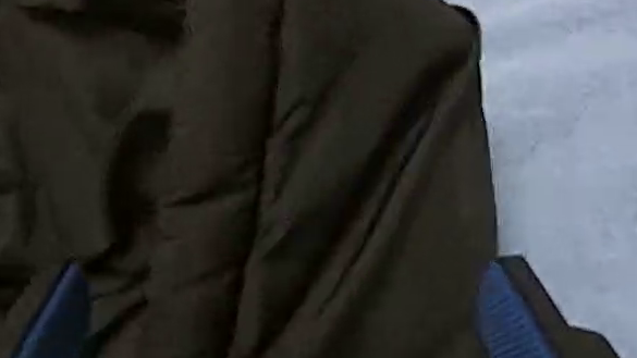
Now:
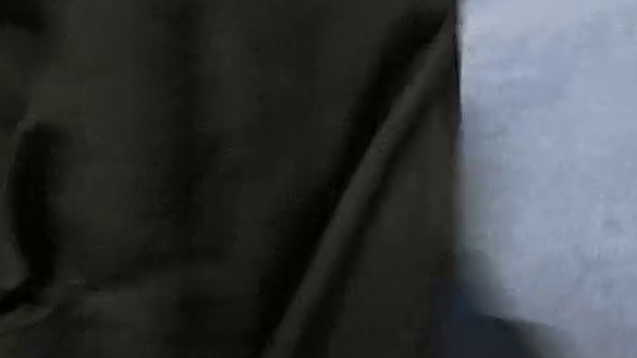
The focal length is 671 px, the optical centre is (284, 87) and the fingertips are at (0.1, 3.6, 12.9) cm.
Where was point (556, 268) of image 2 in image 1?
[560, 273]
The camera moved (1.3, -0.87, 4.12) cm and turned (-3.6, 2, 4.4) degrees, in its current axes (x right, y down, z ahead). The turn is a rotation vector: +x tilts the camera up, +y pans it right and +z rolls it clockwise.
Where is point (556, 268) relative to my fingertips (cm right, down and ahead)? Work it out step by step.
In image 1: (560, 273)
Lens distortion: significant, but it mostly cancels in the depth
Without the rotation = (560, 273) rotated by (3.6, -2, -4.4) degrees = (541, 206)
Parallax in y = 206 - 268 = -62 px
Pixels from centre = 206 - 87 = 119 px
Depth = (focal length * move down - pixels from centre * move ahead) / parallax = (671 * (-0.87) - 119 * 4.12) / (-62) = (-583.77 - 490.28) / (-62) = -1074.05 / (-62) = 17.3 cm
Right of the camera ~ 7.7 cm
Down from the camera ~ 5.1 cm
Offset = (right, down, depth) - fingertips = (7.7, 5.1, 17.3) - (0.1, 3.6, 12.9) = (7.6, 1.5, 4.4) cm
Between the fingers? no
